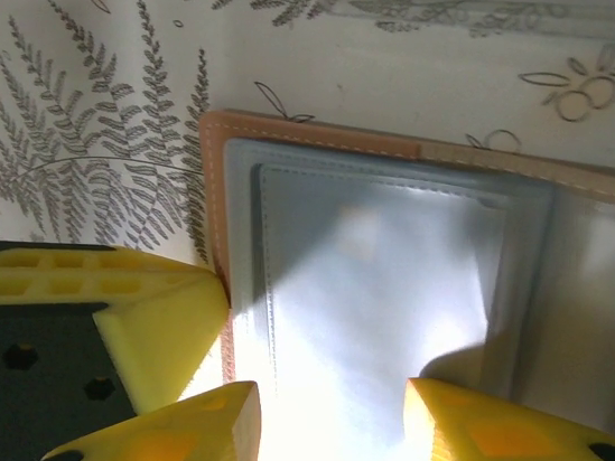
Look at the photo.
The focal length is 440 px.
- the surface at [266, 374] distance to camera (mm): 125
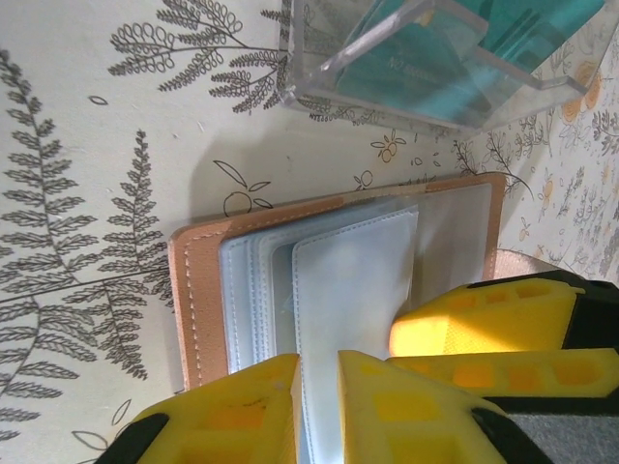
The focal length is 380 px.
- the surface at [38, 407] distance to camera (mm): 83
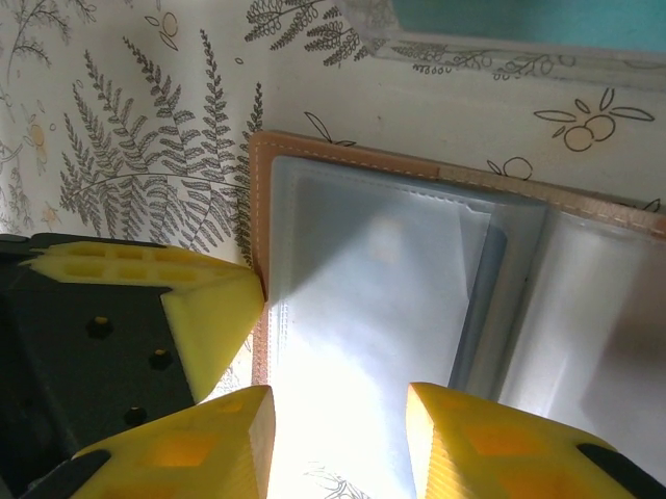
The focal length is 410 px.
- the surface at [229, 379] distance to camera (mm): 175
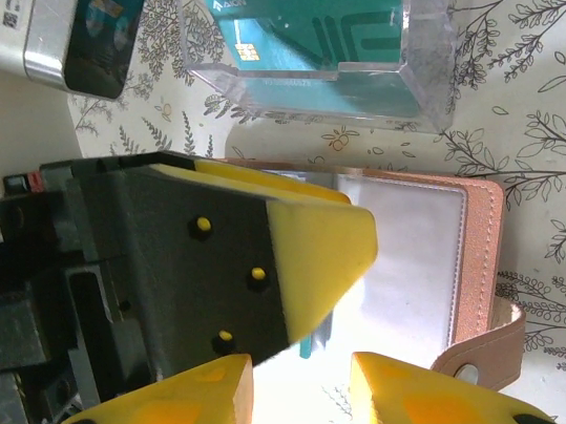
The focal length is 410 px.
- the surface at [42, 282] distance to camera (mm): 97
